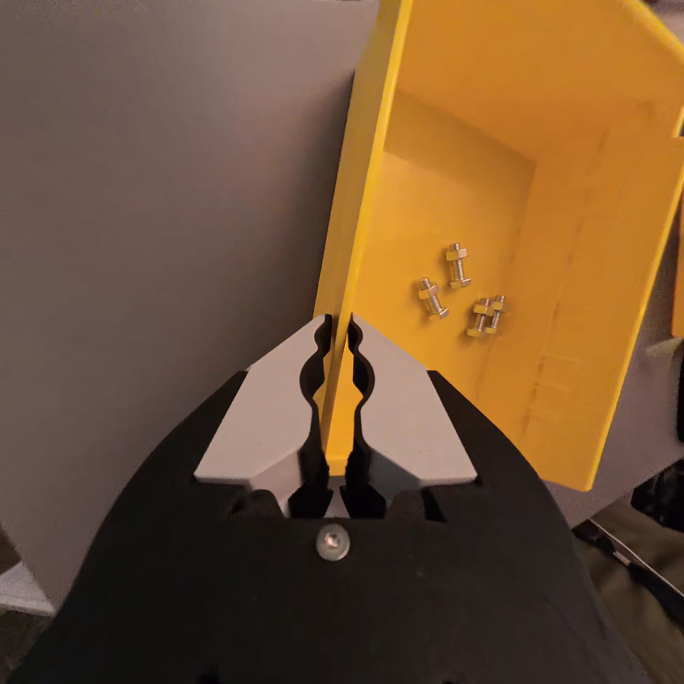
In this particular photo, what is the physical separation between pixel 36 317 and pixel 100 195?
81 millimetres

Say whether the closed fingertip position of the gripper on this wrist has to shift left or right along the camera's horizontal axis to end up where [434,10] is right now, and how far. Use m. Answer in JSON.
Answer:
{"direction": "right", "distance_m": 0.048}

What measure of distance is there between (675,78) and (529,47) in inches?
3.48

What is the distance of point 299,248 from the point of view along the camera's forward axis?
0.210 m

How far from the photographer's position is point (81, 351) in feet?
0.581

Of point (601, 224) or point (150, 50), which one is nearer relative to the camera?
point (150, 50)

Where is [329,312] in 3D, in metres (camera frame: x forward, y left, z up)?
(0.153, 0.007, 0.016)

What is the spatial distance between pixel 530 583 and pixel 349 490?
0.760ft

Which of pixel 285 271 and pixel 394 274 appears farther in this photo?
pixel 394 274

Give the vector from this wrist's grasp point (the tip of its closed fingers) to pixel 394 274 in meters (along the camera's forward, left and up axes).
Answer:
(0.078, -0.043, 0.040)

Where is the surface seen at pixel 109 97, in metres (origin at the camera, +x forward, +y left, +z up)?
(0.162, 0.131, 0.138)

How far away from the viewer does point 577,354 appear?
219 mm

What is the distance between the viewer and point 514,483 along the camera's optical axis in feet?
0.206

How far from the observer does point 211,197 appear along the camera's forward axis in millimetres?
186

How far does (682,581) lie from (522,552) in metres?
0.499

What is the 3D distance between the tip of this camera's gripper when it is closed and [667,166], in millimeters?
228

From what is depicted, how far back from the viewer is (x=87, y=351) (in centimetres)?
17.8

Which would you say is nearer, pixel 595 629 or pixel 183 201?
pixel 595 629

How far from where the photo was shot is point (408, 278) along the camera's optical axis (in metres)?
0.235

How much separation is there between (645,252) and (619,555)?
396 mm

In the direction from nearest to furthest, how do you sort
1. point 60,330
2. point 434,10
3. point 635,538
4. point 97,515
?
point 434,10 < point 60,330 < point 97,515 < point 635,538

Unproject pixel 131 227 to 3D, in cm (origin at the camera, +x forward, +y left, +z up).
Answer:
(17.6, 12.8, 7.0)

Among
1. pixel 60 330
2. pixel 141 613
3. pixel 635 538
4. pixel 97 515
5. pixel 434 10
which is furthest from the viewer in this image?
pixel 635 538

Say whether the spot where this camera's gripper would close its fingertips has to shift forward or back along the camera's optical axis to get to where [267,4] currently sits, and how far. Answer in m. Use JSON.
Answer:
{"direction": "forward", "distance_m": 0.026}

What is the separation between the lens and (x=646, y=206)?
0.615ft

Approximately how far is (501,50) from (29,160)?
0.268m

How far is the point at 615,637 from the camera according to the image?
43mm
